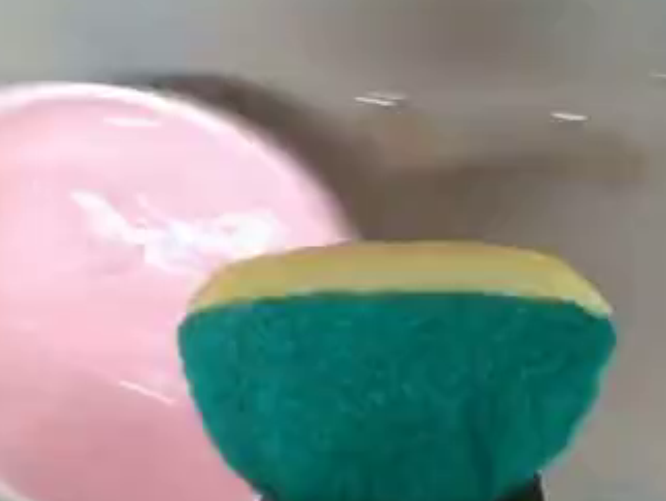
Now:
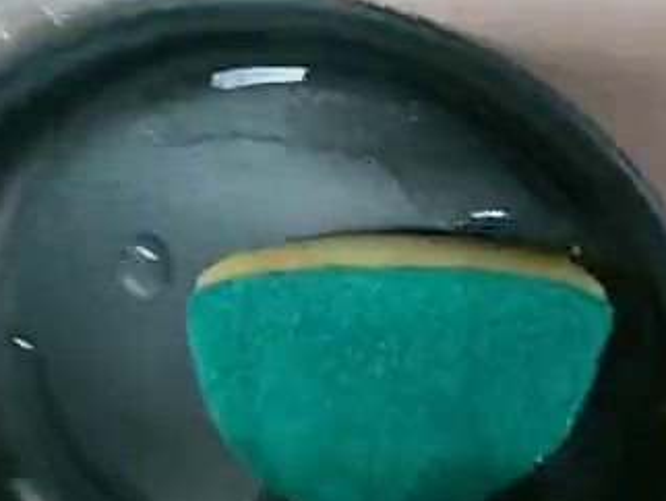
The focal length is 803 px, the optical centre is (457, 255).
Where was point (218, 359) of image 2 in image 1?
moved
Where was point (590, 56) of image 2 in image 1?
out of view
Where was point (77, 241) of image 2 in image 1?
out of view
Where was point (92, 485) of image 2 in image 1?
out of view
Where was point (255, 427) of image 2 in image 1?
moved
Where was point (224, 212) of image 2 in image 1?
out of view
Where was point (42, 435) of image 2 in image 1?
out of view
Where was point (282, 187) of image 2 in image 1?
out of view
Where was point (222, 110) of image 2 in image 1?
out of view
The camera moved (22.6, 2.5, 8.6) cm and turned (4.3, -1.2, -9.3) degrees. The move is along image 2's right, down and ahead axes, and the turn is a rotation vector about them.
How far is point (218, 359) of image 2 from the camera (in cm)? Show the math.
Same point in image 1: it moved, so can't triangulate
Estimated depth: about 12.1 cm
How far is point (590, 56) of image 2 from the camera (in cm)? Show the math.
Same point in image 1: out of view, so can't triangulate
Estimated depth: about 14.8 cm
